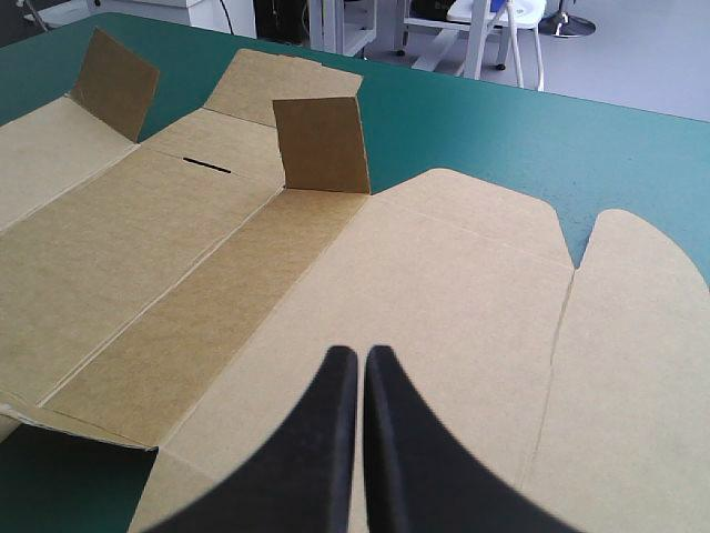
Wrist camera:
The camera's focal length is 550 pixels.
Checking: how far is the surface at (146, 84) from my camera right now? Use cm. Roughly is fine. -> 56cm
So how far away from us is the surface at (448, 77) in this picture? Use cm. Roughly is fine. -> 76cm
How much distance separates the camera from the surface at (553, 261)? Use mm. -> 450mm
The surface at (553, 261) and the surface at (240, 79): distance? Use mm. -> 426mm
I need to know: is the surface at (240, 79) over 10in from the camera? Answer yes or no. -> yes
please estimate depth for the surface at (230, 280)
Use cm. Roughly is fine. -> 42cm
